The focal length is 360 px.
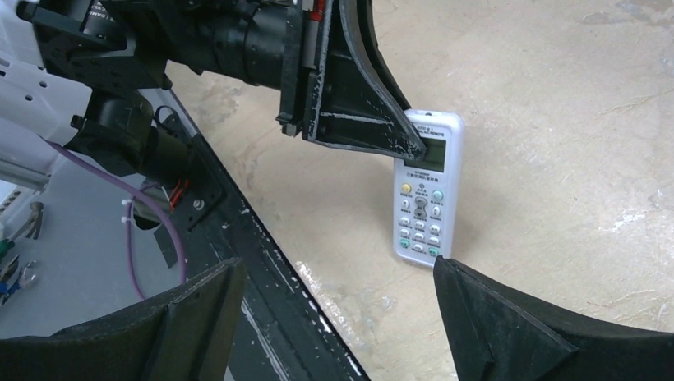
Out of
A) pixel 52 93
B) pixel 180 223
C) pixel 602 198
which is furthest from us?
pixel 180 223

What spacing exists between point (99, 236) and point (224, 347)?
512mm

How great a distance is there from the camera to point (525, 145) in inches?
12.13

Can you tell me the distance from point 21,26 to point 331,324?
12.53 inches

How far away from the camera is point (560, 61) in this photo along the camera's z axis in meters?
0.32

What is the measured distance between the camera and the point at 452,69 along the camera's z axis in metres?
0.37

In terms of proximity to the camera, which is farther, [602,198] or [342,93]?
[602,198]

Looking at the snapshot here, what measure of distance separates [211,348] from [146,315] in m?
0.03

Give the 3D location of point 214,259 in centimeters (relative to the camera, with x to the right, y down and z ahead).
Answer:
(-14.2, 8.0, 41.6)

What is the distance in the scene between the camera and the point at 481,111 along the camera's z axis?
13.28 inches

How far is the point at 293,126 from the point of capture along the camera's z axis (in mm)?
240

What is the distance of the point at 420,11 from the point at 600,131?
237 mm

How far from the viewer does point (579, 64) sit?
0.31 m

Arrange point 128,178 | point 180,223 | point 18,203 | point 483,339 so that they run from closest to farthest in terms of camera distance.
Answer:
point 483,339 < point 180,223 < point 128,178 < point 18,203

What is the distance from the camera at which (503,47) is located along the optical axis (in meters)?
0.35

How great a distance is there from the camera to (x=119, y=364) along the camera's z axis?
0.211 feet

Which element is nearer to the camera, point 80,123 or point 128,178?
point 80,123

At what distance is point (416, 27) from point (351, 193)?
20.8 cm

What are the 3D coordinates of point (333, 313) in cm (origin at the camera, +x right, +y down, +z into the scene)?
(-0.3, 11.6, 33.6)

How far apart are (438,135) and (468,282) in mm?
152

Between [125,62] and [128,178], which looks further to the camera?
[128,178]

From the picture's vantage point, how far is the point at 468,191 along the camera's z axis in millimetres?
317

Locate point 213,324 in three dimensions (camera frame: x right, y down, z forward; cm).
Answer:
(-3.8, 4.1, 10.9)
